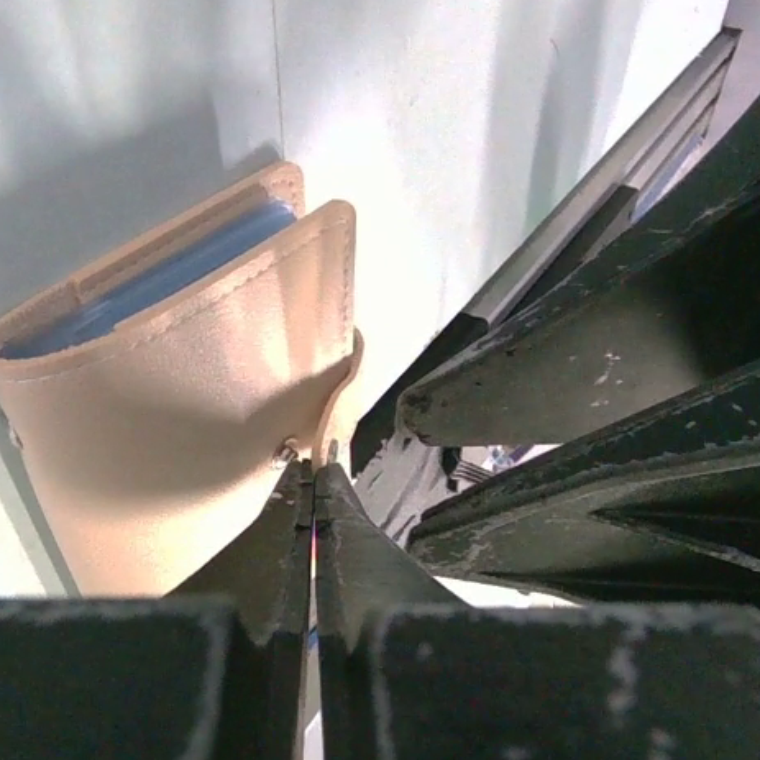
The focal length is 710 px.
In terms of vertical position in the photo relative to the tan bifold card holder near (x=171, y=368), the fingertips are further down.
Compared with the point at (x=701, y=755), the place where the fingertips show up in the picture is higher.
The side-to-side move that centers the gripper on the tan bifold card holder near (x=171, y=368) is 0.023 metres to the left.
